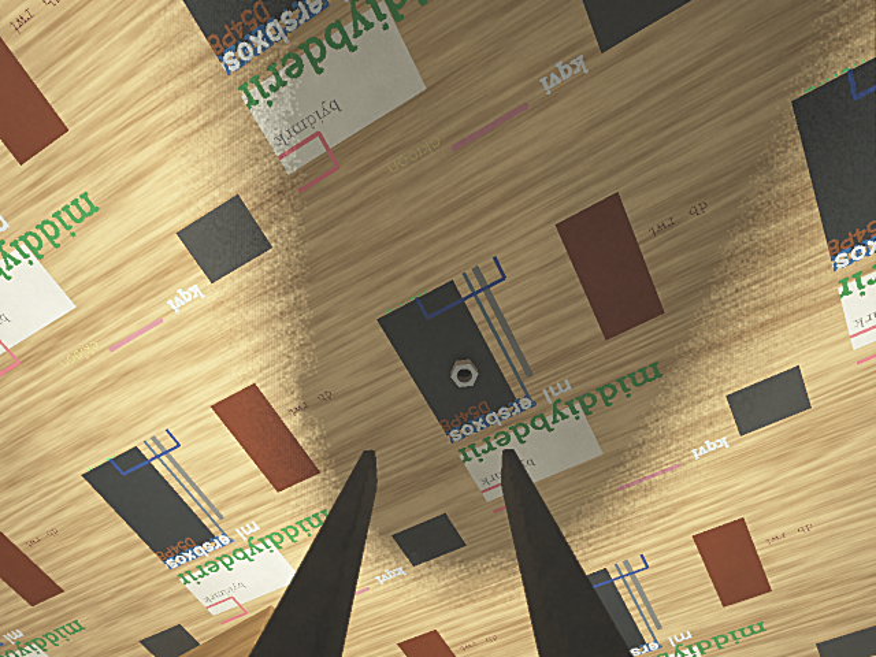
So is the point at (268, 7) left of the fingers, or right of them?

left

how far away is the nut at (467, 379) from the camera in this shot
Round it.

~22 centimeters

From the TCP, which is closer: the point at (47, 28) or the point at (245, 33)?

the point at (245, 33)

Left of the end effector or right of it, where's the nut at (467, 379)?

right

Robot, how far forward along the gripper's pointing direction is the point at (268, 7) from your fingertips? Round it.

~11 centimeters

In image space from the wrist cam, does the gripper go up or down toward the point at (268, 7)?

up

